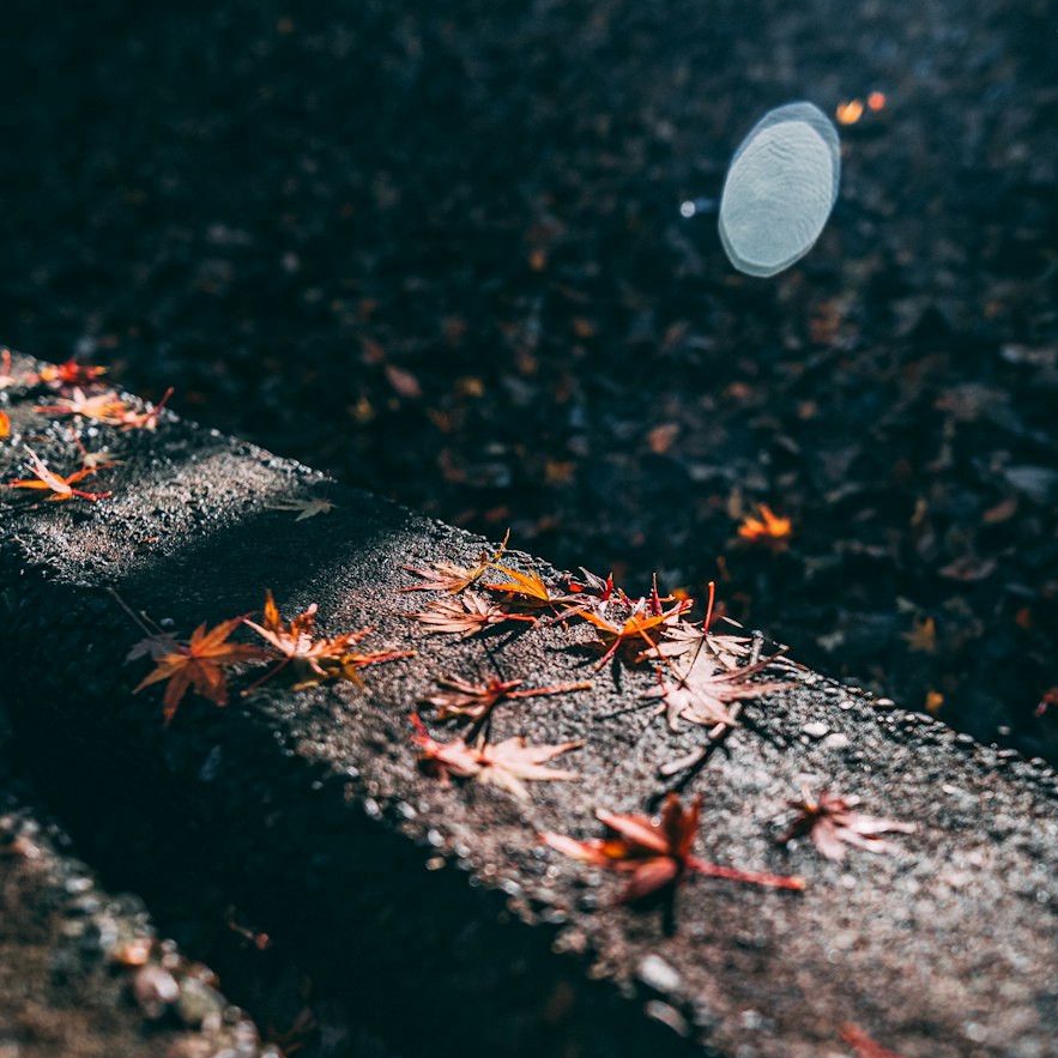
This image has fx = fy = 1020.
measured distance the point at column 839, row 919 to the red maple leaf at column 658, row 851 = 47 mm
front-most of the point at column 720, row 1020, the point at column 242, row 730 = the point at column 720, row 1020
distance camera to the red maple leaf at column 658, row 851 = 259 mm
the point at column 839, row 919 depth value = 248 mm
